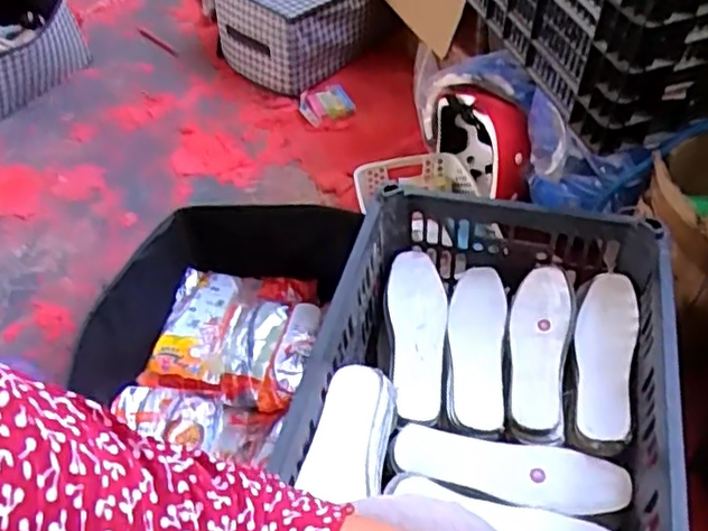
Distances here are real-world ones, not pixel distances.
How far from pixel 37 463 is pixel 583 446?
0.617m

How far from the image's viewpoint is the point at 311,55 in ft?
5.139

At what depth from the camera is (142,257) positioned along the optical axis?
1.032 meters

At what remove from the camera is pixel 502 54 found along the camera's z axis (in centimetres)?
114.8

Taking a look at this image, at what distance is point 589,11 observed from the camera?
839mm

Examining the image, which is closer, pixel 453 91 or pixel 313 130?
pixel 453 91

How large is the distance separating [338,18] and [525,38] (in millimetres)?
594

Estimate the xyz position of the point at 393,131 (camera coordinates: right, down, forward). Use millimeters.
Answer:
(83, -279, 1446)

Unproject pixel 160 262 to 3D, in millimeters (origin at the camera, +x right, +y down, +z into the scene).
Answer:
(-296, -4, 1064)

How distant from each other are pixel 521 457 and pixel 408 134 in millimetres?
851

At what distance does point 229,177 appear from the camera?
139.4 centimetres

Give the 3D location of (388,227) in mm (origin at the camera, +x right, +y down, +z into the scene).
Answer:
(43, -47, 872)

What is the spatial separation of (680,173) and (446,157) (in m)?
0.428

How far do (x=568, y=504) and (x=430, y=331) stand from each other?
245 mm

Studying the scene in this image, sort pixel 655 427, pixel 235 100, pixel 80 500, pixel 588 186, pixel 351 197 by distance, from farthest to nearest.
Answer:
pixel 235 100 → pixel 351 197 → pixel 588 186 → pixel 655 427 → pixel 80 500

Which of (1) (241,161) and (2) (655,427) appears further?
(1) (241,161)

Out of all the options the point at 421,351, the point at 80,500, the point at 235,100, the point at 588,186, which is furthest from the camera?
the point at 235,100

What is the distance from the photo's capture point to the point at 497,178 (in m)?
1.134

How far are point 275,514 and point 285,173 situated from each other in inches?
43.47

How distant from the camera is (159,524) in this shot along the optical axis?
10.17 inches

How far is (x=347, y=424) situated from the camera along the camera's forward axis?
0.698 metres

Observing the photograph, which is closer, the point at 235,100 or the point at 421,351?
the point at 421,351

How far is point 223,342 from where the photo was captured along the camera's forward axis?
1.013 meters
